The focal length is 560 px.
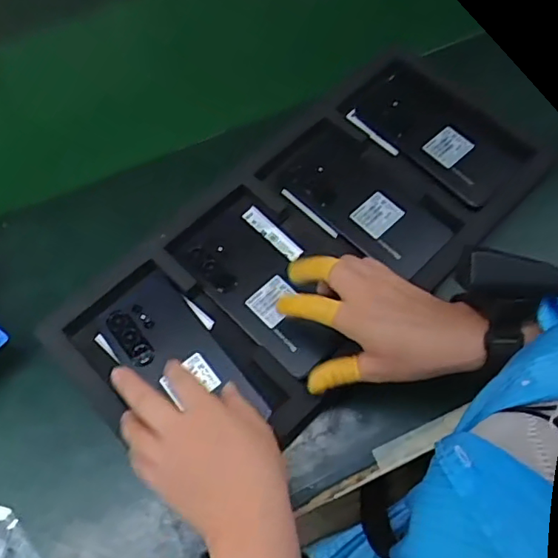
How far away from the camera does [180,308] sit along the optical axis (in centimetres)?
51.3

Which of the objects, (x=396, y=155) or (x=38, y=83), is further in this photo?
(x=38, y=83)

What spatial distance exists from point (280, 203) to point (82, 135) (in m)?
1.02

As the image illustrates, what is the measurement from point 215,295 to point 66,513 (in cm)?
22.0

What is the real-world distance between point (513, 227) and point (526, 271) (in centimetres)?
18.3

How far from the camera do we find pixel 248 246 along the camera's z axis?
0.55m

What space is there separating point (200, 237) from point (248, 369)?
0.461ft

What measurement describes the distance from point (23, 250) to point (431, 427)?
16.64 inches

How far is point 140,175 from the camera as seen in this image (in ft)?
1.89

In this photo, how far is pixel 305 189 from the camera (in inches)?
21.84

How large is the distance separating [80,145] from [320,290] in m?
1.15

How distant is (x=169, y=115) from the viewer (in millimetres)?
1301

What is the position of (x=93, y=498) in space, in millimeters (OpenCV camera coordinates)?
(-154, 183, 467)

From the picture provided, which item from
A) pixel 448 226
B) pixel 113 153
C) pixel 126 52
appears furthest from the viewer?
pixel 113 153

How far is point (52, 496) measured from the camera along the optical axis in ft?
1.54

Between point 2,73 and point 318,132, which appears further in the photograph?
point 2,73

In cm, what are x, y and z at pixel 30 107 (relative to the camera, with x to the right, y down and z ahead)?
(-60.6, -41.8, 137.1)

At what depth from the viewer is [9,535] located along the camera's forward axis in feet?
1.47

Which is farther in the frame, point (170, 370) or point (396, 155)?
point (396, 155)

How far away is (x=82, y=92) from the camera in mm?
1257

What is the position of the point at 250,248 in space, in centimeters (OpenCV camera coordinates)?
(-2.8, -3.0, 54.3)

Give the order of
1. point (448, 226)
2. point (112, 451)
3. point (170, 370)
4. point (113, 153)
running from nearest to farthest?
point (170, 370), point (112, 451), point (448, 226), point (113, 153)

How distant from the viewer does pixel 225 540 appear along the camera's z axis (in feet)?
1.09
